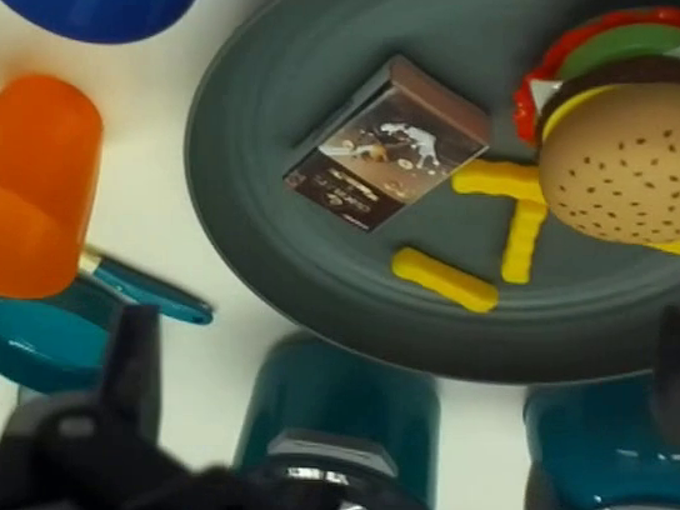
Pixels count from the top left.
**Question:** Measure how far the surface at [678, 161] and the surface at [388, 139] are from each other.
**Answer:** 4.4 inches

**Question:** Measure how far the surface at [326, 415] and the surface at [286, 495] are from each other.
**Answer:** 1.9 inches

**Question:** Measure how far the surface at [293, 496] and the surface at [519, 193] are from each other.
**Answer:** 7.4 inches

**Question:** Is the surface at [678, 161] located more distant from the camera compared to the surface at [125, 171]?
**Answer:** nope

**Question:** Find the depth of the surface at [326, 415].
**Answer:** 19.1 inches

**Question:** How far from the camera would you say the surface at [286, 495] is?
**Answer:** 18.1 inches

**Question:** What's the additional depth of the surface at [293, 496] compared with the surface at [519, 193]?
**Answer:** 2.6 inches

